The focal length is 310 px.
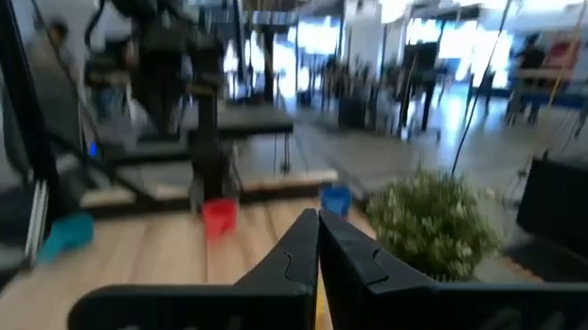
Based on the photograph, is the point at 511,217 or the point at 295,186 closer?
the point at 295,186

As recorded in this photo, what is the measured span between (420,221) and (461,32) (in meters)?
5.76

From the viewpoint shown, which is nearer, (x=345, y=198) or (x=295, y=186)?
(x=345, y=198)

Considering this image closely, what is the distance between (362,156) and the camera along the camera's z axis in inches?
163.50

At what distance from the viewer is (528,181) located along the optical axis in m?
2.27

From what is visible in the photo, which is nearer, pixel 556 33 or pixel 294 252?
pixel 294 252

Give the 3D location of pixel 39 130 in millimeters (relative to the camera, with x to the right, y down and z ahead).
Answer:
(-533, -71, 632)

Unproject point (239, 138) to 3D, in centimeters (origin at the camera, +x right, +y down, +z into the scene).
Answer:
(-20.4, -9.8, 114.1)

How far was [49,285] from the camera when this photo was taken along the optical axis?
0.53m

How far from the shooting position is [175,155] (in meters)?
1.09

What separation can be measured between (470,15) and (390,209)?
5.82m

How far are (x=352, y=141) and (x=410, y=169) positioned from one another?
1403 mm

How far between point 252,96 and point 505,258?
192.2cm

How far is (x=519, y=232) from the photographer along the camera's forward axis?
7.659 feet

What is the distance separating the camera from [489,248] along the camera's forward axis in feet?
1.23

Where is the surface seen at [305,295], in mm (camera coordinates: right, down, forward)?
(1, 15, 35)

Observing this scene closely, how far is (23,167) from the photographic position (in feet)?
2.09

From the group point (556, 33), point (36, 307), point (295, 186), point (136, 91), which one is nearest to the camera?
point (136, 91)

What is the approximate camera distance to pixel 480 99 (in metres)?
5.33

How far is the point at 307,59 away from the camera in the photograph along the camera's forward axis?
5.33m

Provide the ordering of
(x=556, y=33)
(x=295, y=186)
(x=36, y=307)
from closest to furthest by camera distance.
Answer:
(x=36, y=307) < (x=295, y=186) < (x=556, y=33)

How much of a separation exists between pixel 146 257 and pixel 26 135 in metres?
0.36

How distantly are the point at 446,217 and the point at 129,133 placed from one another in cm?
125.0
